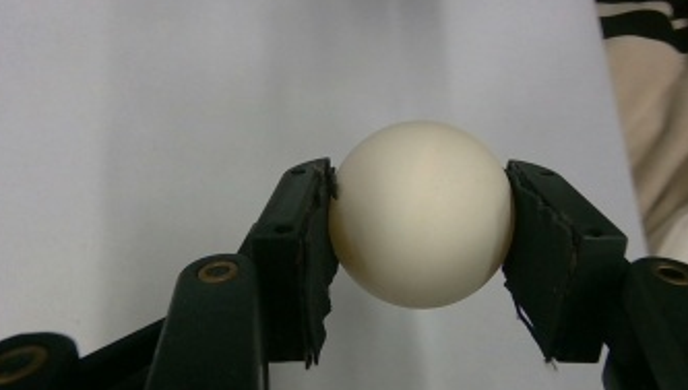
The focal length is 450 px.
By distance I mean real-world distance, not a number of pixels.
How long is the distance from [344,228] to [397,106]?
0.110 meters

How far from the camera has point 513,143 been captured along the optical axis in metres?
0.175

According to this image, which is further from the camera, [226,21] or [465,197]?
[226,21]

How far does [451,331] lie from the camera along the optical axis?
0.163 m

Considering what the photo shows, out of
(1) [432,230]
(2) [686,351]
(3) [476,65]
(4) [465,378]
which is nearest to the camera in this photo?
(2) [686,351]

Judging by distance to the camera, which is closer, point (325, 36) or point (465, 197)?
point (465, 197)

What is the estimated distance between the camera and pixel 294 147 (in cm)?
17.8

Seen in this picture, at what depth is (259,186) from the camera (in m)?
0.176

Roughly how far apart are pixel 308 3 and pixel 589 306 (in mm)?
167

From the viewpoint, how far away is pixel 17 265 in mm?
174

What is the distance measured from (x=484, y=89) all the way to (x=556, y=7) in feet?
0.168

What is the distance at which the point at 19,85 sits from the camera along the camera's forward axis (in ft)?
0.617

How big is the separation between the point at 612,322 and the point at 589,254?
0.012 m

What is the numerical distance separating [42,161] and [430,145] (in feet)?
0.554

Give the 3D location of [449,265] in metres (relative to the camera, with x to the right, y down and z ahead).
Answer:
(0.017, 0.012, 0.073)

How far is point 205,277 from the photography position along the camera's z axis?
6.8cm

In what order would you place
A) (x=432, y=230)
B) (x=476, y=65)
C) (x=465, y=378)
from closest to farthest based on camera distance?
(x=432, y=230), (x=465, y=378), (x=476, y=65)

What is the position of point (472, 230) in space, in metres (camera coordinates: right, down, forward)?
(0.021, 0.006, 0.073)

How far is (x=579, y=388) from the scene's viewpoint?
15.7 centimetres

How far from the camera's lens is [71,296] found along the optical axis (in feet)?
0.563

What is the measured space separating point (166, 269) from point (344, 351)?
7.3 centimetres

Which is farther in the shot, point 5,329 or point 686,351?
point 5,329

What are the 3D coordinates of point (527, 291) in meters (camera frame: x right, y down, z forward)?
(0.033, 0.017, 0.078)
